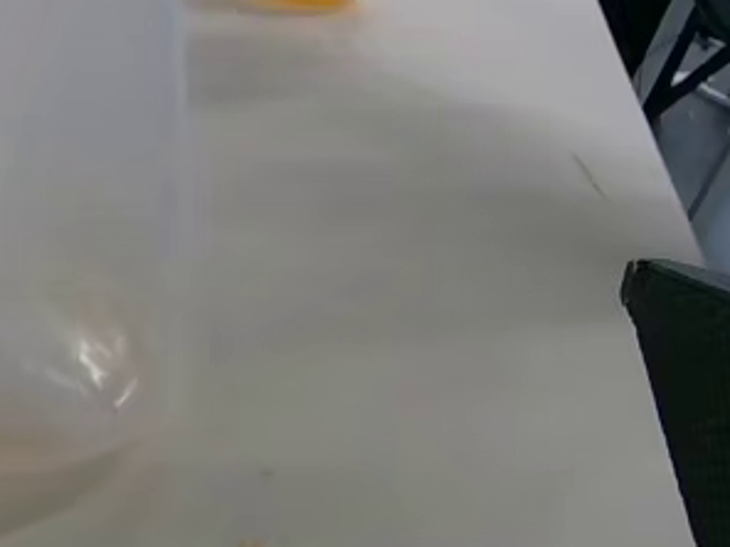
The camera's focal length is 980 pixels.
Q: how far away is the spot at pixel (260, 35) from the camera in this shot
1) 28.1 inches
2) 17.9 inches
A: 2
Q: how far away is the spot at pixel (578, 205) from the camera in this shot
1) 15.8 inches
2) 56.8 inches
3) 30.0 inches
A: 1
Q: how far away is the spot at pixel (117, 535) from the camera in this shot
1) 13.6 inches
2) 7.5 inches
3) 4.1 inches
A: 2
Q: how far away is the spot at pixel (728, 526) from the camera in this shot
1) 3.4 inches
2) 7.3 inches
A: 1
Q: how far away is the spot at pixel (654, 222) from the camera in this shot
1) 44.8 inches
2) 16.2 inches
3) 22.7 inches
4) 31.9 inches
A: 2
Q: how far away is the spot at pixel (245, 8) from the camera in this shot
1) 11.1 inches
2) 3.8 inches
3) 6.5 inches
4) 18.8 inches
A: 4
